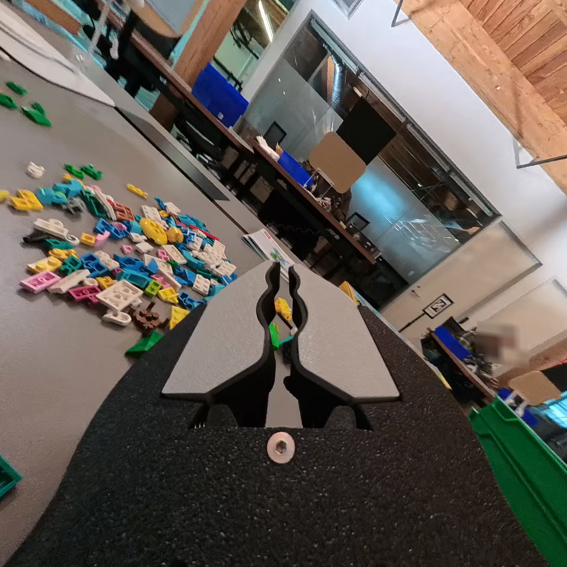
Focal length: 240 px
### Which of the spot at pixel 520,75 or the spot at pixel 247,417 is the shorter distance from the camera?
spot at pixel 247,417

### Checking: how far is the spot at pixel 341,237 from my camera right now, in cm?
170

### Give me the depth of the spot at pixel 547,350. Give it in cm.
261

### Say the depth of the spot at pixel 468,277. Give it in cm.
369

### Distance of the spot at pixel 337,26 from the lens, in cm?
302

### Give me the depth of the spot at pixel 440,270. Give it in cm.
373

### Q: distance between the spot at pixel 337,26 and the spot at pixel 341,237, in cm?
323

